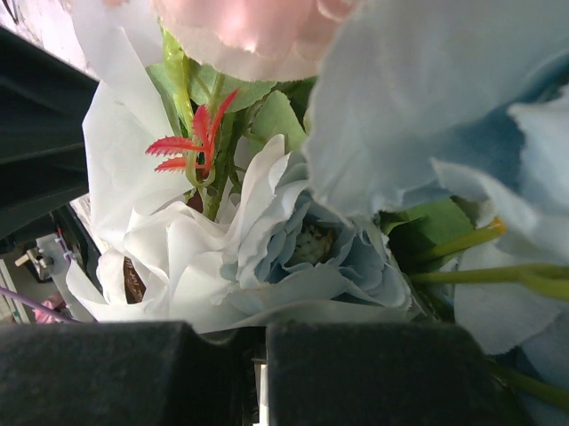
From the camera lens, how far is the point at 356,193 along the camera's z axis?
61 millimetres

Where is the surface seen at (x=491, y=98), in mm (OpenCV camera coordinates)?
(28, -16, 48)

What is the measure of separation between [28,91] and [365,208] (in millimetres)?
154

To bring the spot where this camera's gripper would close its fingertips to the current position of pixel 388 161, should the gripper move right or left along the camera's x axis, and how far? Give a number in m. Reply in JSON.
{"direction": "right", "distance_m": 0.022}

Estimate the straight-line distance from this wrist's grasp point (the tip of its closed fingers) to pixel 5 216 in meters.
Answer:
0.119

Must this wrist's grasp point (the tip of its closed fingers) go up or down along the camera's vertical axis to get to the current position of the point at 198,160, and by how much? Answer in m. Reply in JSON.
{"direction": "up", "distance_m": 0.034}

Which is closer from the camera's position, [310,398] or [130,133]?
[310,398]

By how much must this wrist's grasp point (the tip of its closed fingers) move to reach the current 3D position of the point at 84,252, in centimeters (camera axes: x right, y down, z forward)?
(-27.3, 3.1, 32.4)

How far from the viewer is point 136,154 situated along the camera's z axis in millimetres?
115

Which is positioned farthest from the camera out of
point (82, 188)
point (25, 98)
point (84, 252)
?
point (84, 252)

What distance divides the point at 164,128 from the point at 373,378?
0.096 metres

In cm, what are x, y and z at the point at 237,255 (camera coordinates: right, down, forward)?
(-1.2, 1.0, 8.8)

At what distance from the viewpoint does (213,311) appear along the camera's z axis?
0.084 meters

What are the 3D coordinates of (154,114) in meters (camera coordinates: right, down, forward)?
(-0.040, -0.031, 0.104)

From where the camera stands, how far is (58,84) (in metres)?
0.152

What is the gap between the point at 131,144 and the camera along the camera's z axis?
115 millimetres

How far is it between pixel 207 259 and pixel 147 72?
0.192ft

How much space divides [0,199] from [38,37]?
234mm

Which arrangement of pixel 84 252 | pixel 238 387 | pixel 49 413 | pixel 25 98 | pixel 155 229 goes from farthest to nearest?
pixel 84 252
pixel 25 98
pixel 155 229
pixel 238 387
pixel 49 413

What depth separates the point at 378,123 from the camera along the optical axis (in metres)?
0.054

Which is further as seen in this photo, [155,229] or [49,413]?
[155,229]

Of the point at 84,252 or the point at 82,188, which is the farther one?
the point at 84,252

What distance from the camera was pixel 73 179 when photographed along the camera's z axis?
16.4 cm

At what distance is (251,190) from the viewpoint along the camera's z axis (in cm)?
8.6

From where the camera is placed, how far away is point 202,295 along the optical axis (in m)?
0.092

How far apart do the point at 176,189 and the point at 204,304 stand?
40mm
